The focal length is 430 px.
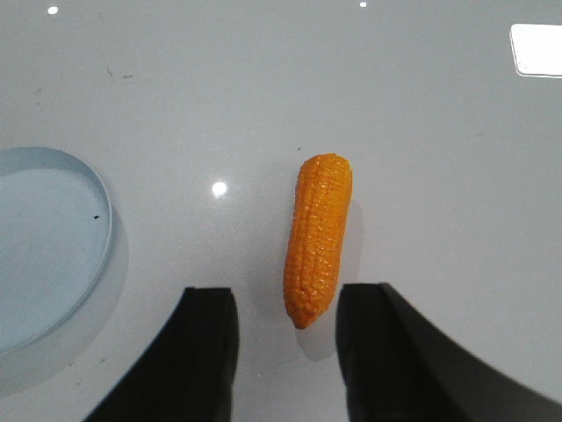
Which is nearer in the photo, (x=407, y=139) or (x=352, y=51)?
(x=407, y=139)

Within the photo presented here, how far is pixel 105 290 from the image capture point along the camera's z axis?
0.342 metres

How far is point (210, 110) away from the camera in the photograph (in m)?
0.426

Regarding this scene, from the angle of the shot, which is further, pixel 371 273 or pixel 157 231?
pixel 157 231

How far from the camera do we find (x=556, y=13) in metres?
0.463

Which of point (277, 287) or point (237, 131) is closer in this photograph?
point (277, 287)

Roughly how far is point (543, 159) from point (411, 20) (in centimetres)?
20.2

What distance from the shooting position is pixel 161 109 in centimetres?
42.9

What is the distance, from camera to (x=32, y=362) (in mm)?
318

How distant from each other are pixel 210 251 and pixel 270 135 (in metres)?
0.126

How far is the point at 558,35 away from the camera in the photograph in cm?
44.7

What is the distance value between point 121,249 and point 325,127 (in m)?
0.211

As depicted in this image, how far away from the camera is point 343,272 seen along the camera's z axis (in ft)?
1.109

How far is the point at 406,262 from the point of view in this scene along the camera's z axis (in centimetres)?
33.9

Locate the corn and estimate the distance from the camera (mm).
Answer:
(318, 238), 308 mm

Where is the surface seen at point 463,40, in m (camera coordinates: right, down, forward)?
(0.192, -0.166, 0.452)

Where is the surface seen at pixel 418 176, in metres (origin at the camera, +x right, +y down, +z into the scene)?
(0.122, -0.021, 0.376)

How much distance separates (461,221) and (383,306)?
0.279 metres
